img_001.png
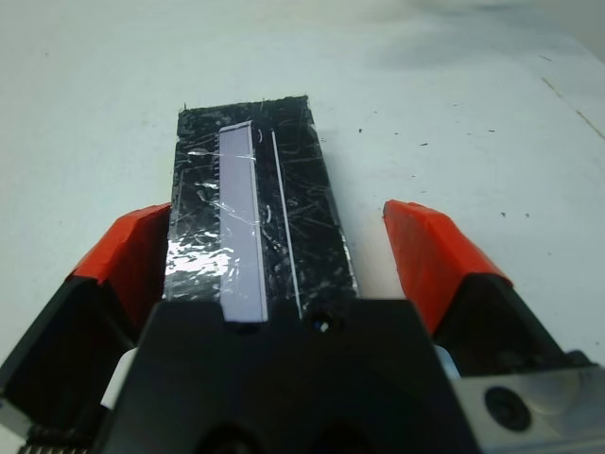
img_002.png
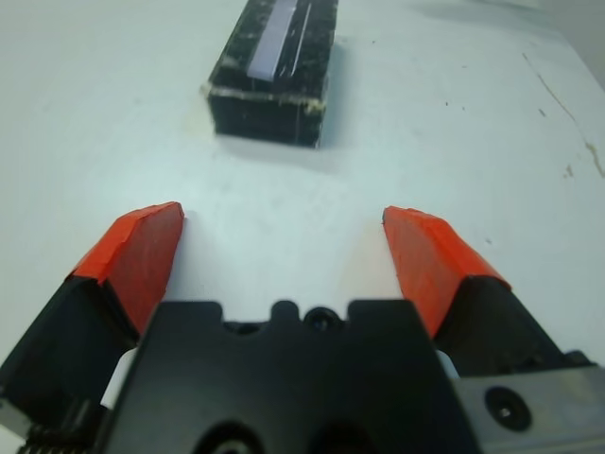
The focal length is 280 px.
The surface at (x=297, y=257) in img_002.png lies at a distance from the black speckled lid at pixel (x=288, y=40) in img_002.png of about 0.12 m.
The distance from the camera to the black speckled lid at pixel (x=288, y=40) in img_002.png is 0.15 m.
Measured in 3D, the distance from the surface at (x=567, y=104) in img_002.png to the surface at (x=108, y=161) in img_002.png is 0.28 m.
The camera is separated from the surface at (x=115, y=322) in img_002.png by 0.08 m.
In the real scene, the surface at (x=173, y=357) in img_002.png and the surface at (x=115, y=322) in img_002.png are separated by 0.04 m, point to point.
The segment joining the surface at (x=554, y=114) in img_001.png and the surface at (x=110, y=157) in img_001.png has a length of 0.24 m.
